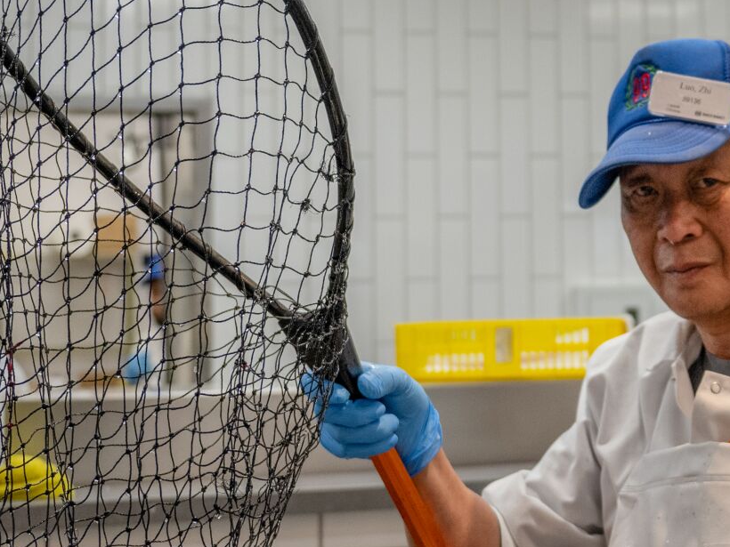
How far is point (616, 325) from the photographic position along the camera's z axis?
2452 millimetres

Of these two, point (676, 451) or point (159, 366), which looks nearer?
point (159, 366)

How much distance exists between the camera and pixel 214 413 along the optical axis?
84.3 inches

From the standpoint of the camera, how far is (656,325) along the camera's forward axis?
1.60 meters

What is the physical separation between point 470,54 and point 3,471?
10.3 feet

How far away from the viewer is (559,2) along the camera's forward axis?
4.66 meters

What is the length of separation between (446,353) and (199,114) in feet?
7.89

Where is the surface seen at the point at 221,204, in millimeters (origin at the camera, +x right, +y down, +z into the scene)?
(-487, -235, 4394)

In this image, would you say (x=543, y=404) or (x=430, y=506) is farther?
(x=543, y=404)

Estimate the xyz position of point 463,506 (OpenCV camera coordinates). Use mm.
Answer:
(117, 277, 1481)

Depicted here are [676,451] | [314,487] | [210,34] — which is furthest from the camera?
[210,34]

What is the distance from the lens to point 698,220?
1.35m

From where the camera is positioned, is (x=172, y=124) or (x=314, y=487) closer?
(x=314, y=487)

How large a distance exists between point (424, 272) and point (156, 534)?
2.62 meters

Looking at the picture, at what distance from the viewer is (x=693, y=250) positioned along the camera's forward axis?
1352mm

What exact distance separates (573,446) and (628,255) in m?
3.08

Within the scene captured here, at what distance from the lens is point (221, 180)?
176 inches

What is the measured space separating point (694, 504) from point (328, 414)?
424 millimetres

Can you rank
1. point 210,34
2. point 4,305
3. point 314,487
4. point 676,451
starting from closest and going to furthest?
point 4,305 → point 676,451 → point 314,487 → point 210,34

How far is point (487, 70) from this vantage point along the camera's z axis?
15.1 ft

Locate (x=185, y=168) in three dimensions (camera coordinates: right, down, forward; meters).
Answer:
(-0.58, -0.34, 4.23)

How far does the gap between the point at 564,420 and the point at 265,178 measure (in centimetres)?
236

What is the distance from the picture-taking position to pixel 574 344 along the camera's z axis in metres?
2.39
